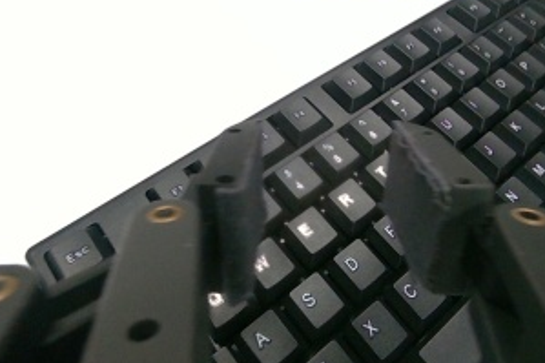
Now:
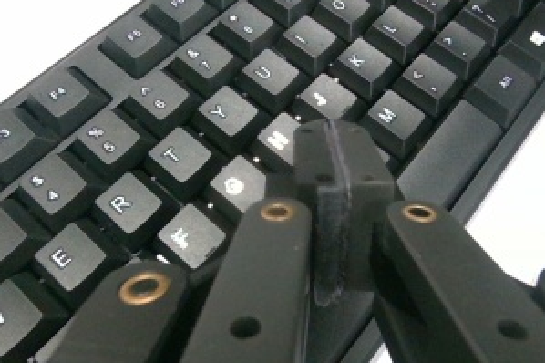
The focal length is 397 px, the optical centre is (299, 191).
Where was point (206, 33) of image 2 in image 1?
[402, 88]
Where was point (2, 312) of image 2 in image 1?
[266, 259]
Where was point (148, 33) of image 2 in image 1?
[361, 82]
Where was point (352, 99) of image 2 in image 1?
[513, 154]
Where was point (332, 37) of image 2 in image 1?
[496, 106]
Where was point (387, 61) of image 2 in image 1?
[538, 130]
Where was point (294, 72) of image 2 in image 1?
[469, 127]
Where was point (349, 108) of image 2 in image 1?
[510, 160]
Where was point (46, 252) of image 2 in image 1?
[295, 223]
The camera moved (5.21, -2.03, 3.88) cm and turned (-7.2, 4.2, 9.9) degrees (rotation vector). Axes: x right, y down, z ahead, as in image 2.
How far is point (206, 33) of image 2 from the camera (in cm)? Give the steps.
Match in image 1: (402, 88)
Lens distortion: small
Without the rotation = (402, 88) rotated by (7.2, -4.2, -9.9) degrees = (351, 20)
Parallax in x = 351 - 206 = 145 px
Pixels from centre = 351 - 299 = 52 px
Depth = (focal length * move right - pixels from centre * move ahead) / parallax = (397 * 5.21 - 52 * 3.88) / 145 = (2068.37 - 201.76) / 145 = 1866.61 / 145 = 12.9 cm
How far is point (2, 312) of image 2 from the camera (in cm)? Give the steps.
Match in image 1: (266, 259)
Lens distortion: small
Without the rotation = (266, 259) rotated by (7.2, -4.2, -9.9) degrees = (245, 216)
Parallax in x = 245 - 2 = 243 px
Pixels from centre = 245 - 299 = -54 px
Depth = (focal length * move right - pixels from centre * move ahead) / parallax = (397 * 5.21 - (-54) * 3.88) / 243 = (2068.37 - (-209.52)) / 243 = 2277.89 / 243 = 9.4 cm
